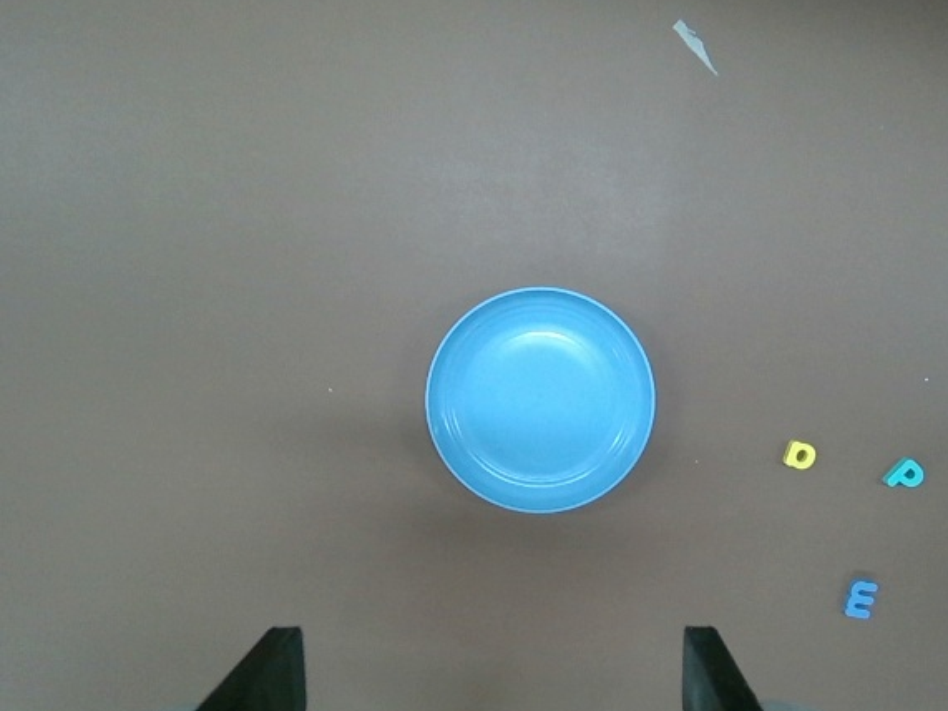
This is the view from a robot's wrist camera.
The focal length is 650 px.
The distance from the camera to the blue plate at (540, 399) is 57.2 cm.
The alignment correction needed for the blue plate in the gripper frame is 1.3 cm to the right and 2.5 cm up.
